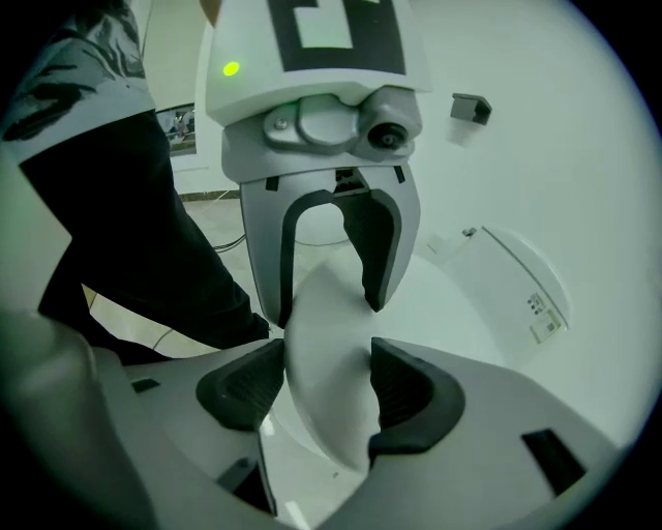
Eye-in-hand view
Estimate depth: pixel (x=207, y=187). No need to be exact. 120 centimetres.
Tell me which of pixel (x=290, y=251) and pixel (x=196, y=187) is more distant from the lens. Pixel (x=196, y=187).
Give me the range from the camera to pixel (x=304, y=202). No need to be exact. 9 centimetres.
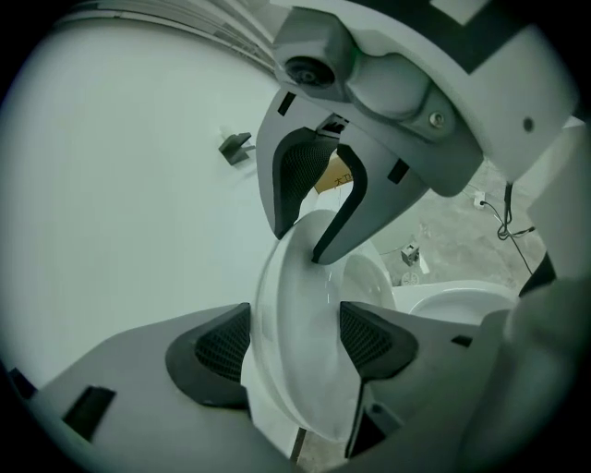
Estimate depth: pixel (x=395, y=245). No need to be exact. 87 centimetres.
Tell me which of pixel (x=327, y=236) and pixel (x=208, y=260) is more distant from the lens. Pixel (x=208, y=260).
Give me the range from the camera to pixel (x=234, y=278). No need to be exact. 44 centimetres.
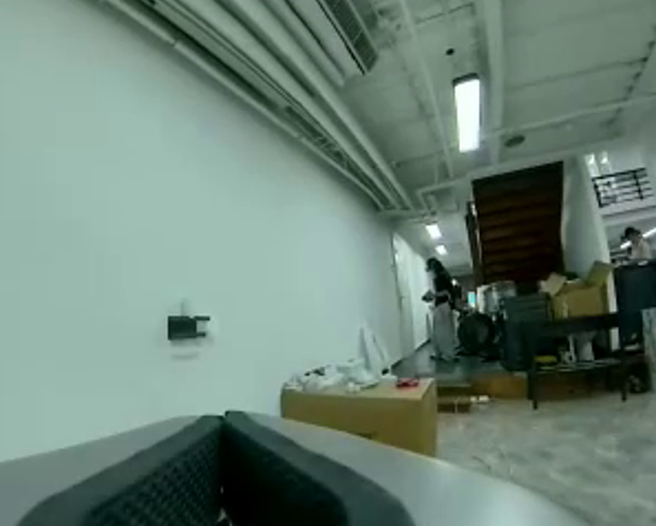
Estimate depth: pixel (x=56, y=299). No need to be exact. 83 centimetres.
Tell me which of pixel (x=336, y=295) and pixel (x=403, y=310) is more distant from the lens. Pixel (x=403, y=310).
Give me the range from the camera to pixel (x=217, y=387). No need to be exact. 148 centimetres.
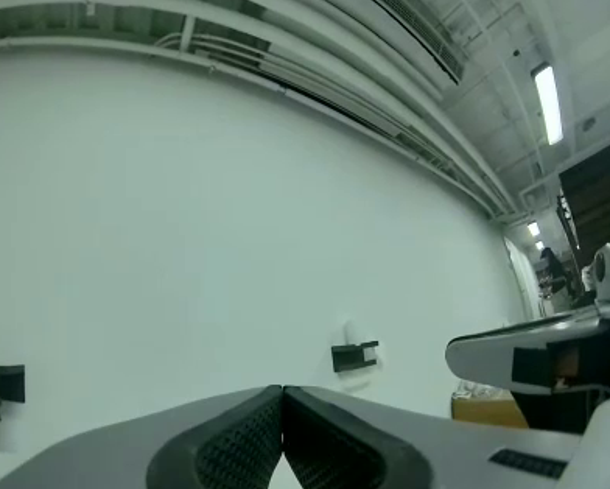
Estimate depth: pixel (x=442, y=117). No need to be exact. 165 centimetres.
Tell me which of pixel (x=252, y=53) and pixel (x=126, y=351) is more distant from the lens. Pixel (x=252, y=53).
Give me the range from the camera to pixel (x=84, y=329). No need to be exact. 44 centimetres.
